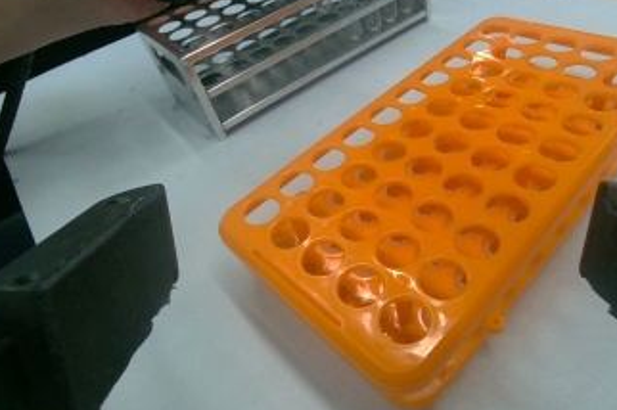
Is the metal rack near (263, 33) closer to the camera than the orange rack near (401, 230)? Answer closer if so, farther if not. Farther.
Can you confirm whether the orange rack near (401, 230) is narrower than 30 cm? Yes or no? Yes.
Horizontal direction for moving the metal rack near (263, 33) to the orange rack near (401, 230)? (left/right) Right.
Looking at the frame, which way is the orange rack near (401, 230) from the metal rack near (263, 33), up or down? Down.
